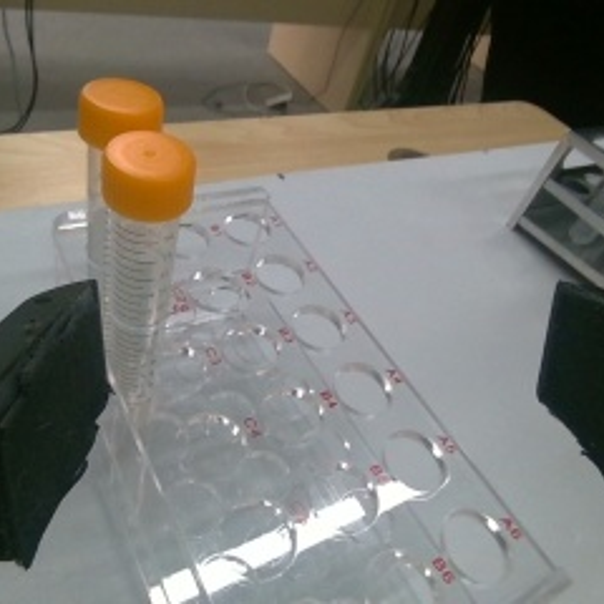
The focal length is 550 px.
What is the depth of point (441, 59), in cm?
139.6
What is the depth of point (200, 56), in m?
2.082
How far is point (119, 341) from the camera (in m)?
0.150
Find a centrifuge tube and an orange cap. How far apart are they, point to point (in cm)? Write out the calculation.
Centrifuge tube: pixel (149, 162), depth ~ 11.9 cm
Orange cap: pixel (119, 104), depth ~ 13.3 cm
Difference across the image ~ 2.1 cm
Depth difference = 13.3 - 11.9 = 1.4 cm
Distance = sqrt(difference across the image**2 + depth difference**2) = sqrt(2.1**2 + 1.4**2) = 2.5 cm
